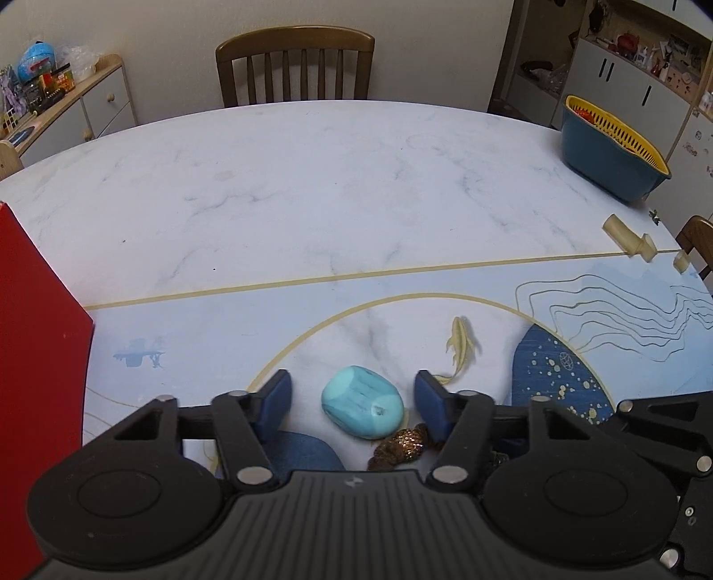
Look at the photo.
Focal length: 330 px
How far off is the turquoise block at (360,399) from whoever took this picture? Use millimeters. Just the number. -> 144
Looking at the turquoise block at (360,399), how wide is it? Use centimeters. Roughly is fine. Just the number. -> 4
